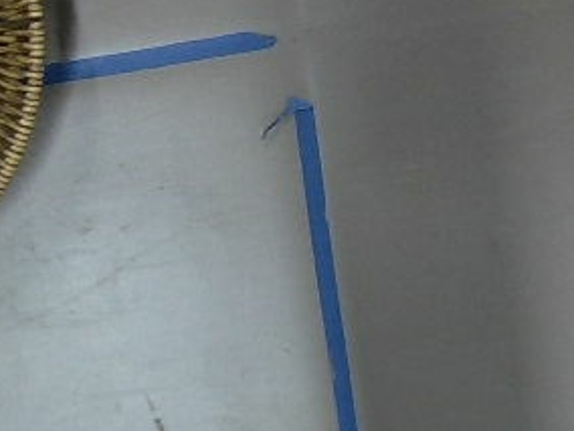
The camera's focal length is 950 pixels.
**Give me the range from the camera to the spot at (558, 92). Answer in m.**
Roughly 0.478m.

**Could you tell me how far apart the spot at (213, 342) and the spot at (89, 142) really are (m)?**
Looks like 0.122m.

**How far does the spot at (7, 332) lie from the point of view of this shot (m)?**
Around 0.491m.

